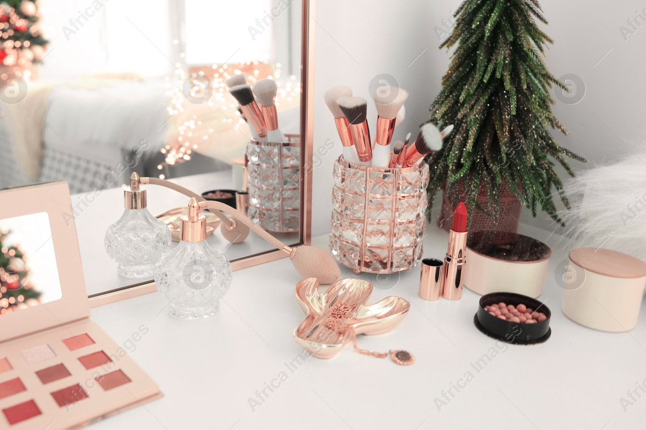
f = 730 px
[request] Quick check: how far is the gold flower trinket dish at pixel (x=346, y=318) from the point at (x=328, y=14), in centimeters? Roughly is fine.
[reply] Just about 36 cm.
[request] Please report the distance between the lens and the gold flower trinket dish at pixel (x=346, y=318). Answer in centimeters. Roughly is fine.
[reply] It's 68 cm away.
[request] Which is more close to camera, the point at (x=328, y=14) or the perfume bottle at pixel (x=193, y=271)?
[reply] The perfume bottle at pixel (x=193, y=271), it seems.
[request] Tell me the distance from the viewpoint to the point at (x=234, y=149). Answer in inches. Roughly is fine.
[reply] 31 in from the camera.
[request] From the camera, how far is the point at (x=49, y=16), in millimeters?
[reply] About 633 mm.
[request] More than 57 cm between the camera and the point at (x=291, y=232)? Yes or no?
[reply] Yes.
